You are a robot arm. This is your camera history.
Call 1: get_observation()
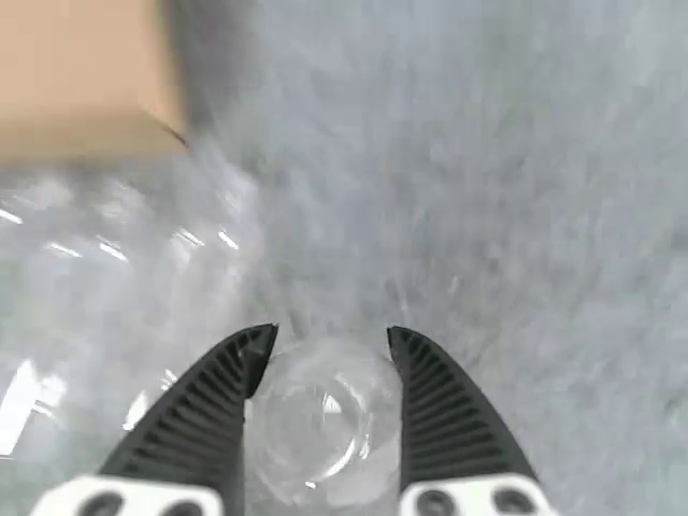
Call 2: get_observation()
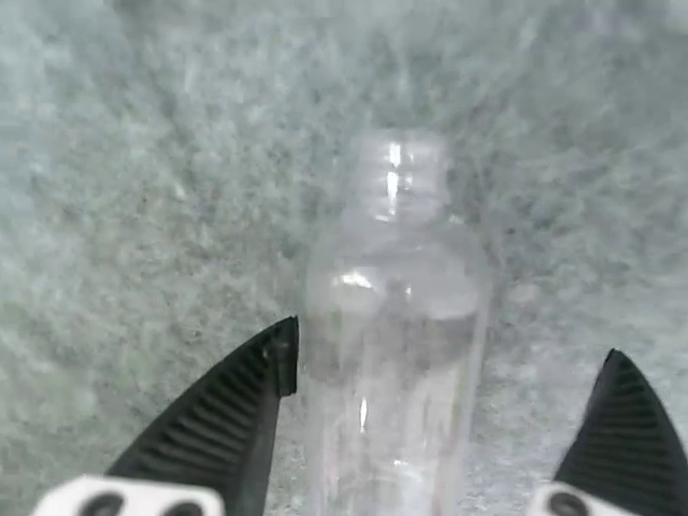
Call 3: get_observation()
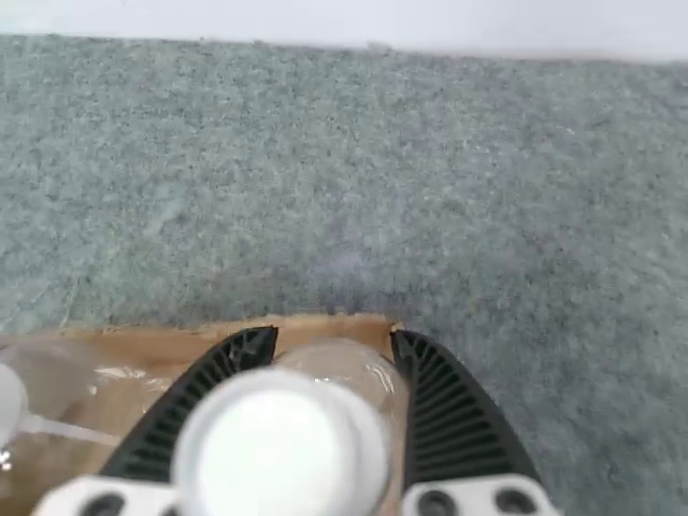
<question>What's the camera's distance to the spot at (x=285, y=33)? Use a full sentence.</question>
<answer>Judging by eye, the spot at (x=285, y=33) is 36.9 centimetres from the camera.</answer>
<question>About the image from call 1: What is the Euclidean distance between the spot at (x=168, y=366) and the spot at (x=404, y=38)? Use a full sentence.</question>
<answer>The segment joining the spot at (x=168, y=366) and the spot at (x=404, y=38) has a length of 18.8 centimetres.</answer>
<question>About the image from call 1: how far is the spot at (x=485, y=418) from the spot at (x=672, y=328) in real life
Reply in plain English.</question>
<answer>Straight-line distance, the spot at (x=672, y=328) to the spot at (x=485, y=418): 22.8 centimetres.</answer>
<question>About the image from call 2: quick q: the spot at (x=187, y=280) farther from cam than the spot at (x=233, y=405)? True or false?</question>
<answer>true</answer>
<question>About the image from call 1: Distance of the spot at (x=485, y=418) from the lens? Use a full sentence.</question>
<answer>The spot at (x=485, y=418) lies at roughly 9.6 centimetres from the camera.</answer>
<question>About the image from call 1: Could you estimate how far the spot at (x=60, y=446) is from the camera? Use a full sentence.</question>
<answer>Seen from the camera, the spot at (x=60, y=446) lies at a depth of 21.8 centimetres.</answer>
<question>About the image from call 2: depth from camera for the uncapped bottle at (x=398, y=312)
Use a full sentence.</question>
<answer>The uncapped bottle at (x=398, y=312) lies at roughly 12.4 centimetres from the camera.</answer>
